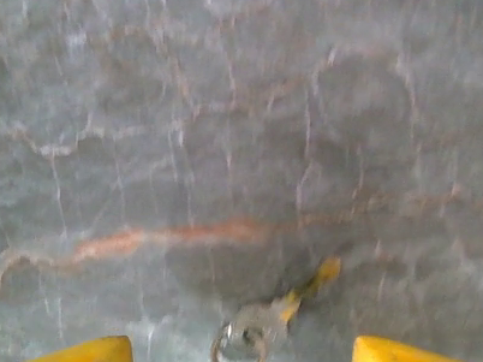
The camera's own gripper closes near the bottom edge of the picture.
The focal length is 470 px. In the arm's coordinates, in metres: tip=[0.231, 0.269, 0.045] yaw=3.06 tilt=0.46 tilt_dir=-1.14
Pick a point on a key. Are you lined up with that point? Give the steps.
Key: pixel (275, 314)
Where the gripper would land: (269, 311)
Offset right in the image: about 0.002 m
Offset up in the image: about -0.001 m
Image right, in the arm's axes = (cos(yaw), sin(yaw)) = (cos(3.06), sin(3.06)) = (-0.997, 0.082)
Image up, in the arm's axes = (-sin(yaw), cos(yaw)) = (-0.082, -0.997)
Move = offset right * image right + offset up * image up = 0.002 * (-0.997, 0.082) + (-0.001) * (-0.082, -0.997) = (-0.002, 0.001) m
Goal = tip + move = (0.231, 0.269) + (-0.002, 0.001) = (0.229, 0.270) m
Length of the move = sqrt((-0.002)^2 + 0.001^2) = 0.002 m
Lined up (within 0.02 m)? 0.002 < 0.02, so yes
